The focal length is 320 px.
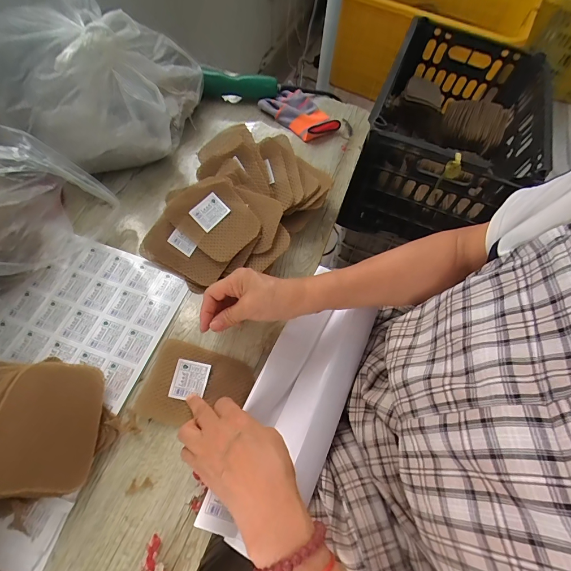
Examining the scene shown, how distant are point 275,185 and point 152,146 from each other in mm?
218

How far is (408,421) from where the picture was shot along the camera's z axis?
263 mm

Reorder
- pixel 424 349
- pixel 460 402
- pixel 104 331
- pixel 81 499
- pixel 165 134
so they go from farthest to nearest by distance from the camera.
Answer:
pixel 165 134, pixel 104 331, pixel 81 499, pixel 424 349, pixel 460 402

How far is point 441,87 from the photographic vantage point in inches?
35.07

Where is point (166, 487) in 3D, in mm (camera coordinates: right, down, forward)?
(-125, 212, 340)

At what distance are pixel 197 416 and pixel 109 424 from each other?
10.5 centimetres

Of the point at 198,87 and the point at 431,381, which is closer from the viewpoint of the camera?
the point at 431,381

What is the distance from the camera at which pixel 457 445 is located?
20.8 cm

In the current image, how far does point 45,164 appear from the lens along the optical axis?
15.42 inches

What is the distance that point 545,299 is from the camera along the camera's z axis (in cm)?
21.6

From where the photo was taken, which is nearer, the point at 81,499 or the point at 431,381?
the point at 431,381

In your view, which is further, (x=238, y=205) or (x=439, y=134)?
(x=439, y=134)

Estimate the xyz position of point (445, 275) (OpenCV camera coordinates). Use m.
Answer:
(0.181, -0.012, 0.366)

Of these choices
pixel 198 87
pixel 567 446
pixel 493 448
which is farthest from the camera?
pixel 198 87

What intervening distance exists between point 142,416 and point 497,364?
352 mm

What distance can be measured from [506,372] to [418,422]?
79 millimetres

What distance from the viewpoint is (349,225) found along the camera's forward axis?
80.8 cm

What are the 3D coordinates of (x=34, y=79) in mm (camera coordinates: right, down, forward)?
(-346, -283, 446)

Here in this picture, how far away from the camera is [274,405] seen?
1.266ft

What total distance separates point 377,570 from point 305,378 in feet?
0.64

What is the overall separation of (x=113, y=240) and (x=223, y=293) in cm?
23.5

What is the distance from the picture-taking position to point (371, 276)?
37.0cm

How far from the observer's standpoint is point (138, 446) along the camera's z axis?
1.176 ft
